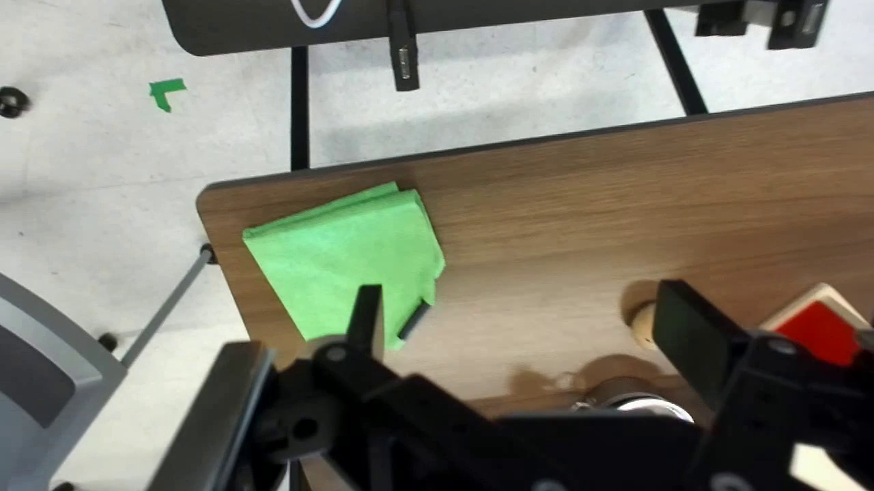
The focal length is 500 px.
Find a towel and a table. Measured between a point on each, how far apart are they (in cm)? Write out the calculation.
Towel: pixel (342, 266), depth ~ 44.3 cm
Table: pixel (545, 204), depth ~ 42.9 cm
Gap in the image plane ~ 18.5 cm
Depth gap = 44.3 - 42.9 = 1.4 cm
Distance = sqrt(gap in the image plane**2 + depth gap**2) = sqrt(18.5**2 + 1.4**2) = 18.6 cm
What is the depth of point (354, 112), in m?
1.045
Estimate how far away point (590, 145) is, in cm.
40.1
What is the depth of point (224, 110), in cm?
105.6
